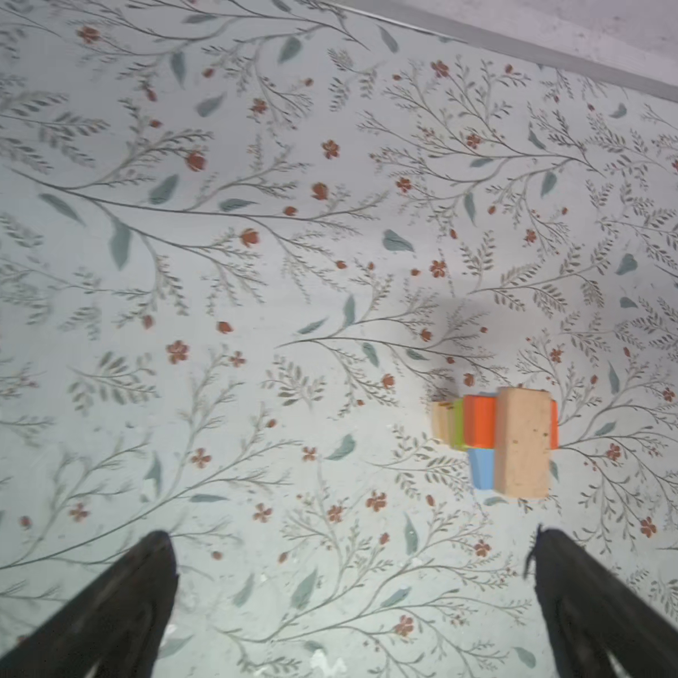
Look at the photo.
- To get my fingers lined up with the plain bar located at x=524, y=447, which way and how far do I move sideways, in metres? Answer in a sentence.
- The arm's lateral step to align the jaws with the plain bar located at x=524, y=447 is 0.098 metres to the right.
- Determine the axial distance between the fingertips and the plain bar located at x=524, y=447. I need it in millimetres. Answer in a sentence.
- Ignoring sideways offset, the plain bar located at x=524, y=447 is ahead of the fingertips along the tool axis by 111 millimetres.
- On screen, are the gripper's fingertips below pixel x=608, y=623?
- No.
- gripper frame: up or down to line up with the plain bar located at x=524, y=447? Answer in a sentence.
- In the tool frame, the vertical direction toward the plain bar located at x=524, y=447 is down.
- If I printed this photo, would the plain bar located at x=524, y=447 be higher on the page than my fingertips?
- Yes.
